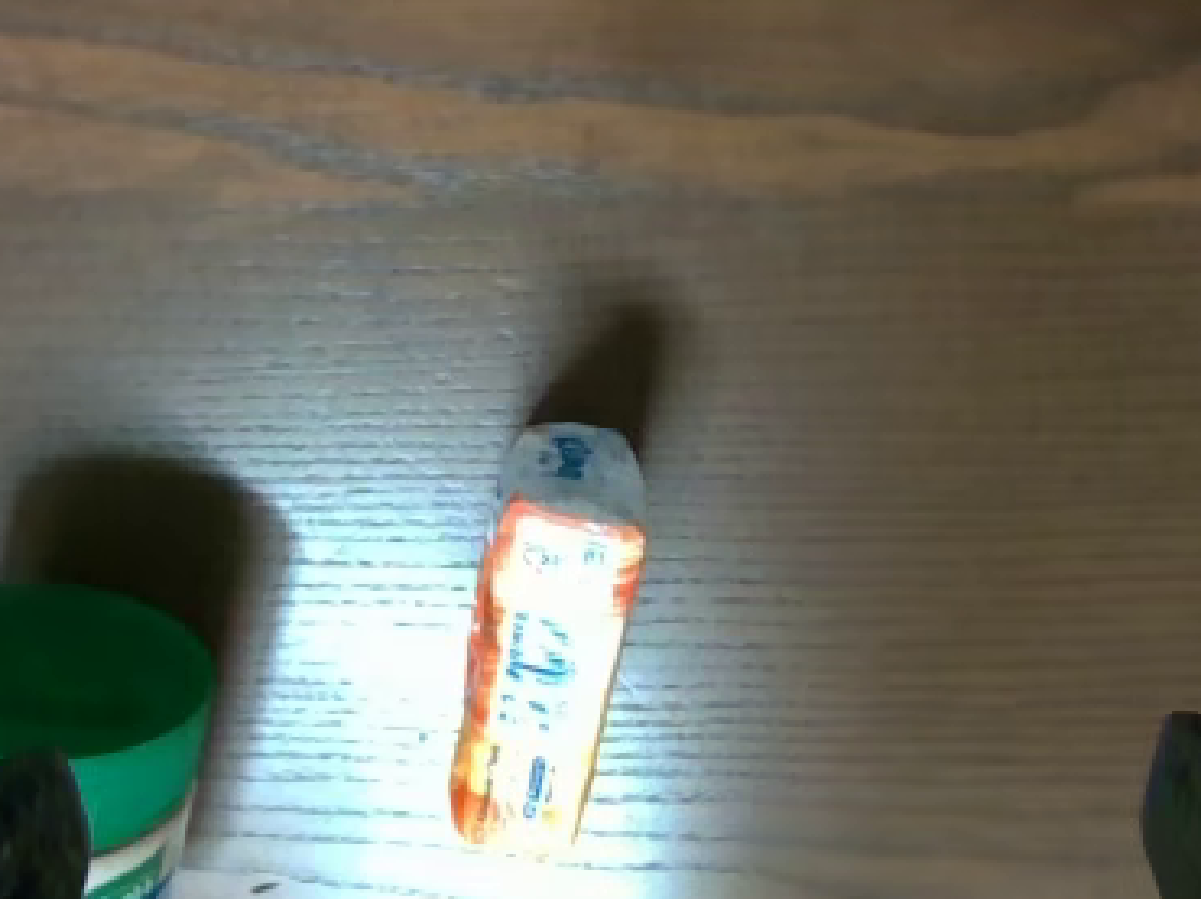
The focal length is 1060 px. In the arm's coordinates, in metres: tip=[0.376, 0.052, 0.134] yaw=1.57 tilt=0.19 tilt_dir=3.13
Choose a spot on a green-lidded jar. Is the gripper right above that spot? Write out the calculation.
Green-lidded jar: at (4, 670)
Spot straight below the gripper: (591, 506)
Gap right in the image: about -0.117 m
Gap up in the image: about -0.038 m
Image right, in the arm's axes = (cos(yaw), sin(yaw)) = (cos(1.57), sin(1.57)) = (0.001, 1.000)
Image up, in the arm's axes = (-sin(yaw), cos(yaw)) = (-1.000, 0.001)
Move = gap right * image right + gap up * image up = -0.117 * (0.001, 1.000) + (-0.038) * (-1.000, 0.001) = (0.038, -0.117) m
New position = tip + move = (0.376, 0.052) + (0.038, -0.117) = (0.414, -0.065) m
Distance to move = sqrt(0.038^2 + (-0.117)^2) = 0.123 m
Lined up (within 0.02 m)? 0.123 >= 0.02, so no
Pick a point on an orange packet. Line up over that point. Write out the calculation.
Orange packet: at (559, 572)
Spot straight below the gripper: (591, 506)
Gap right in the image: about -0.006 m
Gap up in the image: about -0.011 m
Image right, in the arm's axes = (cos(yaw), sin(yaw)) = (cos(1.57), sin(1.57)) = (0.001, 1.000)
Image up, in the arm's axes = (-sin(yaw), cos(yaw)) = (-1.000, 0.001)
Move = gap right * image right + gap up * image up = -0.006 * (0.001, 1.000) + (-0.011) * (-1.000, 0.001) = (0.011, -0.006) m
New position = tip + move = (0.376, 0.052) + (0.011, -0.006) = (0.387, 0.046) m
Distance to move = sqrt(0.011^2 + (-0.006)^2) = 0.013 m
Lined up already (within 0.02 m)? 0.013 < 0.02, so yes
